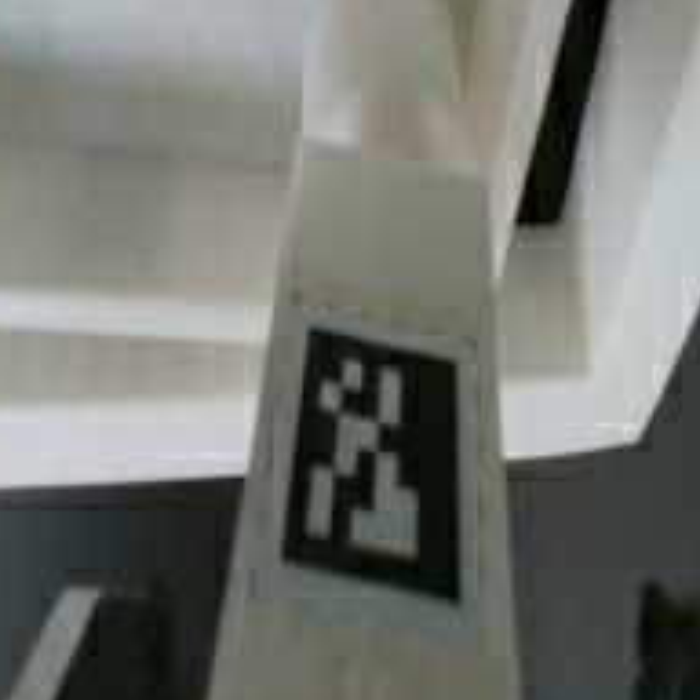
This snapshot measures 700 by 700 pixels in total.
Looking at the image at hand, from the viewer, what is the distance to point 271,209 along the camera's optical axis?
0.436 ft

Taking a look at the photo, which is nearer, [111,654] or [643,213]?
[111,654]

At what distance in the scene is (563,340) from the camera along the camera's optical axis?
14.1cm

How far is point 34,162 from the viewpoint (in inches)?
5.21

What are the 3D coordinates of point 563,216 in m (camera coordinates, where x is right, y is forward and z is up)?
(0.057, 0.152, 0.020)

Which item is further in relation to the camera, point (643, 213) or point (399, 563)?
point (643, 213)

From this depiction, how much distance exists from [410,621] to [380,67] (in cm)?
6.1

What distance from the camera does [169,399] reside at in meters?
0.137

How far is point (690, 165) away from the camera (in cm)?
10.8

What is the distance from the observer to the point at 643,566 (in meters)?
0.251

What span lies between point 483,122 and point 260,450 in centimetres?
6.6

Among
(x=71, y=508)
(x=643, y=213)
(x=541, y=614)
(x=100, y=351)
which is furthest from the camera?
(x=541, y=614)

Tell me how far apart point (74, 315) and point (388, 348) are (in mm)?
78

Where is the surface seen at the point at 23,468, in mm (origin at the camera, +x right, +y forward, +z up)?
(-81, 147, -17)

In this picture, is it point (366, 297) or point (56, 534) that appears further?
point (56, 534)

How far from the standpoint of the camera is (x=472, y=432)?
0.074m

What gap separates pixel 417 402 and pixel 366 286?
1.3cm

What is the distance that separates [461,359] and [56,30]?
0.095m

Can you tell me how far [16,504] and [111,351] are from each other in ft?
0.348

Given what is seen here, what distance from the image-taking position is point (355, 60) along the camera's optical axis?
0.106m

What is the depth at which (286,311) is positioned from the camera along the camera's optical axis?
0.079 metres

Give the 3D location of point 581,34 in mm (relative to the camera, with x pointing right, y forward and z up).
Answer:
(52, 128, 40)

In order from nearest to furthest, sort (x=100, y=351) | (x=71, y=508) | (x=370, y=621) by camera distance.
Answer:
(x=370, y=621) < (x=100, y=351) < (x=71, y=508)
